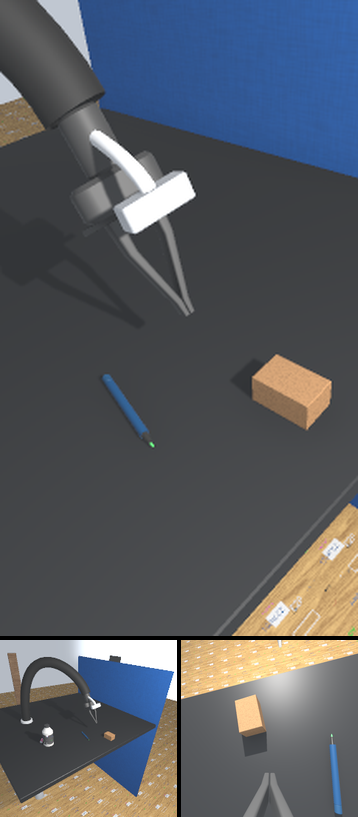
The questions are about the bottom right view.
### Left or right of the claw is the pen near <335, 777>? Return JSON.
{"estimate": "right"}

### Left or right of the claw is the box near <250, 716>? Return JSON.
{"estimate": "left"}

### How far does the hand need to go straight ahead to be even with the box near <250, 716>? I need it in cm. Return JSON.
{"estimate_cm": 9.2}

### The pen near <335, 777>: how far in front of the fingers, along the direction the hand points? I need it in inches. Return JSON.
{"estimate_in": 2.0}

